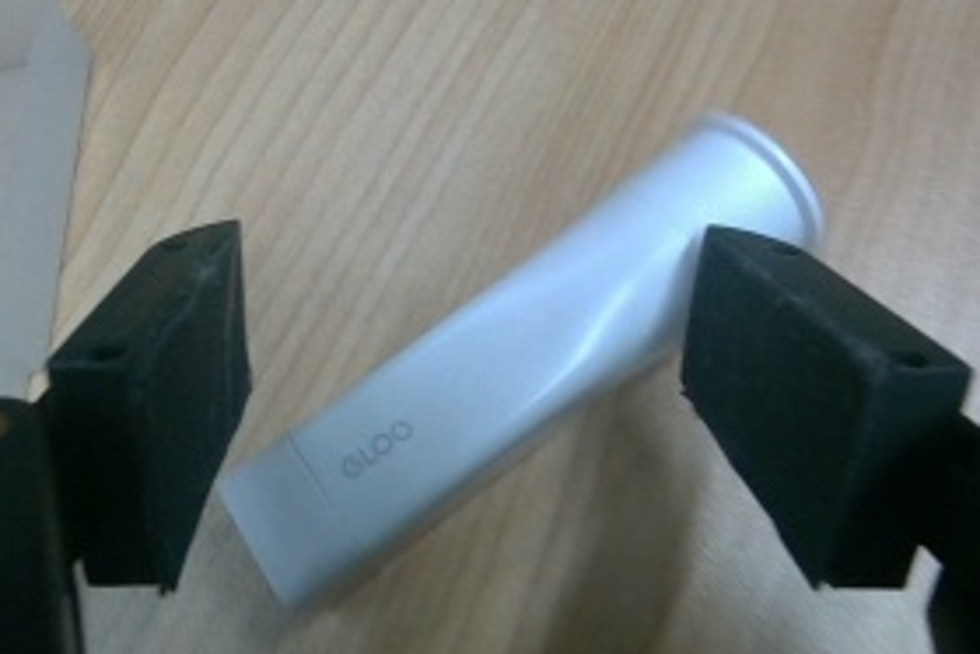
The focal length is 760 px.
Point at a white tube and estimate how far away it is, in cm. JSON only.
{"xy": [572, 323], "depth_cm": 10.8}
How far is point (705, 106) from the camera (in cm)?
13.8
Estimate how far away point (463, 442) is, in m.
0.10
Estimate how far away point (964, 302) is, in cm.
11.7
